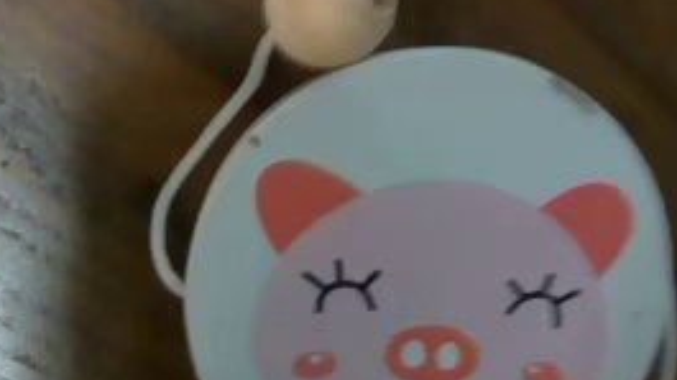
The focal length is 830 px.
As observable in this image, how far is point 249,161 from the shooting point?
0.269 feet

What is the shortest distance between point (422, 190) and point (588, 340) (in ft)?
0.083

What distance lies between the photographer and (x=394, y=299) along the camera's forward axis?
0.085 meters

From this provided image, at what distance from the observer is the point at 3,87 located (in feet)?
0.274

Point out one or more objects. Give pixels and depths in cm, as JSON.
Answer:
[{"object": "pig-faced drum", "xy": [425, 307], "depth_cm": 8.6}]

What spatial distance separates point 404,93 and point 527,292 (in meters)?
0.024

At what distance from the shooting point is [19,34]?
0.083m

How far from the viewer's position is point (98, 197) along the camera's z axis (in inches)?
3.44

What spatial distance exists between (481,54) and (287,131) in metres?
0.020

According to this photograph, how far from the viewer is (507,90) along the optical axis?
3.25 inches

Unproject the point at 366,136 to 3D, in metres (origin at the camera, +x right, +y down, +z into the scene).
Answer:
(0.003, -0.005, 0.082)

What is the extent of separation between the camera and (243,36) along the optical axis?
0.282 feet

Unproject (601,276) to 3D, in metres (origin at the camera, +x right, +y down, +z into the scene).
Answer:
(0.027, 0.009, 0.087)

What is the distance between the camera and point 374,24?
0.269 ft

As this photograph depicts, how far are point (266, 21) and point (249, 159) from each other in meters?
0.014
